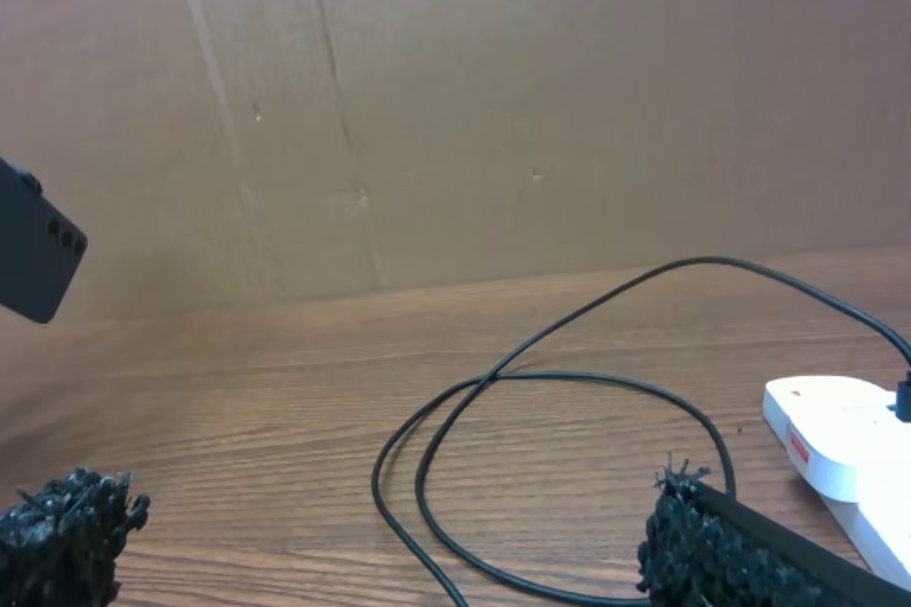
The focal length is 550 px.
For a narrow frame that holds only half the photo, right or left, which half should go in so the power strip at (861, 454) is excluded?

left

A gripper heading camera-right to come level with the power strip at (861, 454) halts here. Which error is this, overshot or stopped short?

stopped short

